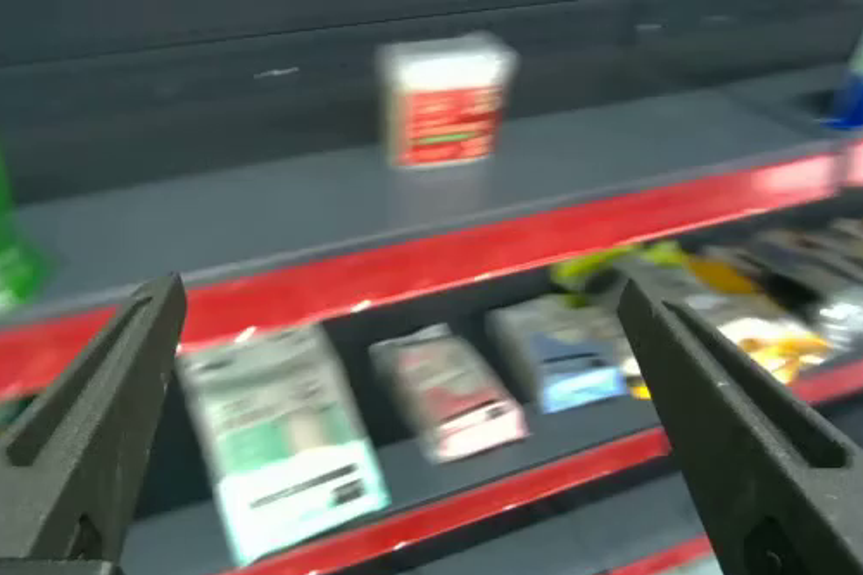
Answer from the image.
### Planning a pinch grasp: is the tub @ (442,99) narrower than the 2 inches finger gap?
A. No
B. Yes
A

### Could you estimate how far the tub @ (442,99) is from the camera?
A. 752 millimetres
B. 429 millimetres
B

